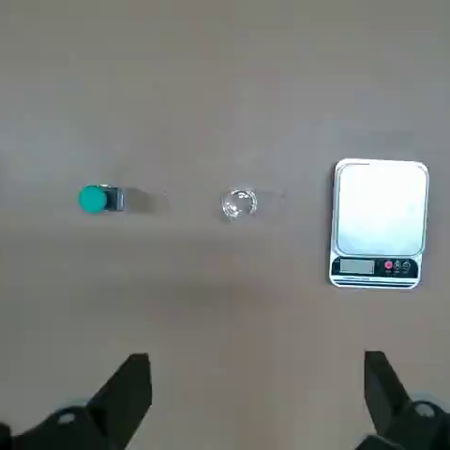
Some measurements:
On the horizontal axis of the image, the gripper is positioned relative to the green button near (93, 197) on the right.
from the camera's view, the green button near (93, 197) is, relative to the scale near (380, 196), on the left.
